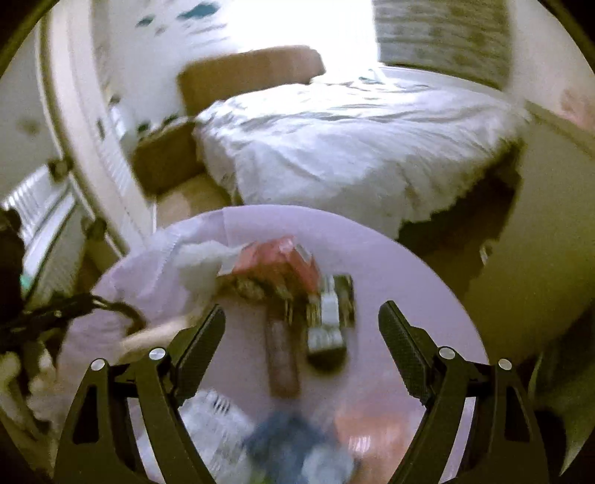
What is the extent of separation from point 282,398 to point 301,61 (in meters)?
2.829

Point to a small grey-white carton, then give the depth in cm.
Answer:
(327, 320), 21.0 cm

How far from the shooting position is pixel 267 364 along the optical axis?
19.8 centimetres

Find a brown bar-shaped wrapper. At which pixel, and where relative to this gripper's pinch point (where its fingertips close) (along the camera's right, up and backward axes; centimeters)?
(283, 357), offset (-1.5, -6.0, -5.8)

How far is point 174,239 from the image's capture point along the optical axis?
13.38 inches

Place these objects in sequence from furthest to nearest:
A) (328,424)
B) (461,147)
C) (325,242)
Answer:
(461,147)
(325,242)
(328,424)

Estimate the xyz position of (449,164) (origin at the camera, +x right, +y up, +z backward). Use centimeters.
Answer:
(49.5, 27.6, -60.8)

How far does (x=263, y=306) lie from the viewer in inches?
9.57

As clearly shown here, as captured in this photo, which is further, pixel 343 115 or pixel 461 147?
pixel 343 115

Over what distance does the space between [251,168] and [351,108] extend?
103.4 cm

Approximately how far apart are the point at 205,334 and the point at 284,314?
0.444 ft

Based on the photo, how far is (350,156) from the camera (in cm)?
57.2

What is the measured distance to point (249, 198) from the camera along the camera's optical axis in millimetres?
599

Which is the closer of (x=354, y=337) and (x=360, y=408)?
(x=360, y=408)

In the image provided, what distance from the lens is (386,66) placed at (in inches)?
58.84

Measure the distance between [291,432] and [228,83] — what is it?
249.6 centimetres

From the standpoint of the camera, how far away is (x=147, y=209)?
1435 millimetres

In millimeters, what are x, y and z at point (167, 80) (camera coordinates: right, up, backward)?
(-1285, 1635, -1515)

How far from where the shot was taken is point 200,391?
7.13 inches
